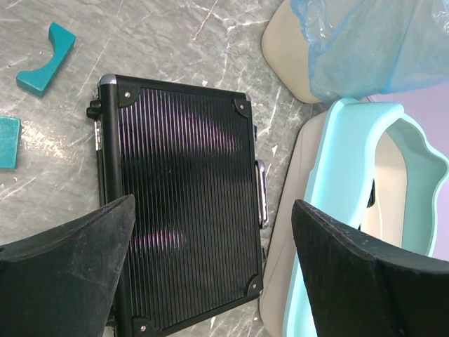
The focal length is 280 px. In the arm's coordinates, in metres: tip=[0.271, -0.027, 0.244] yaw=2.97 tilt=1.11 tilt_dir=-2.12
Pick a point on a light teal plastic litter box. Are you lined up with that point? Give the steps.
Light teal plastic litter box: at (342, 175)
Spot straight below the gripper: (105, 199)
Gap right in the picture ≈ 0.302 m
Gap up in the picture ≈ 0.041 m
Picture right, in the arm's axes = (cos(yaw), sin(yaw)) = (cos(2.97), sin(2.97)) = (-0.985, 0.171)
Picture up, in the arm's axes = (-sin(yaw), cos(yaw)) = (-0.171, -0.985)
Move = gap right × picture right + gap up × picture up = 0.302 × (-0.985, 0.171) + 0.041 × (-0.171, -0.985) = (-0.304, 0.011) m
Goal = tip + move = (0.271, -0.027) + (-0.304, 0.011) = (-0.033, -0.016) m
Distance to move = √((-0.304)² + 0.011²) = 0.304 m
Lined up (within 0.02 m)? 0.304 ≥ 0.02, so no
